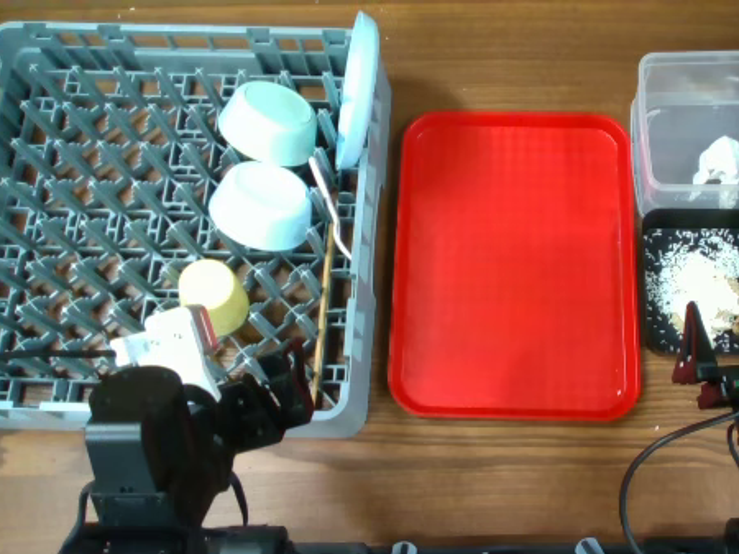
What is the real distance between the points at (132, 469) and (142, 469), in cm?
0.6
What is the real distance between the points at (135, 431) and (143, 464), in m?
0.025
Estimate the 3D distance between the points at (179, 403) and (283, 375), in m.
0.126
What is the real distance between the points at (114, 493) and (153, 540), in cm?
4.1
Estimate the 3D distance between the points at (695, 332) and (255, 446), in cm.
40.7
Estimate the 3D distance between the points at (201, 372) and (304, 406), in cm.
13.7
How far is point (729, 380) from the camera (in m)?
0.676
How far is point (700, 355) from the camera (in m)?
0.686
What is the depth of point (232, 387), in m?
0.583
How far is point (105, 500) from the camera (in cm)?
47.6
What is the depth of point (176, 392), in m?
0.481
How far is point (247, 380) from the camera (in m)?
0.581
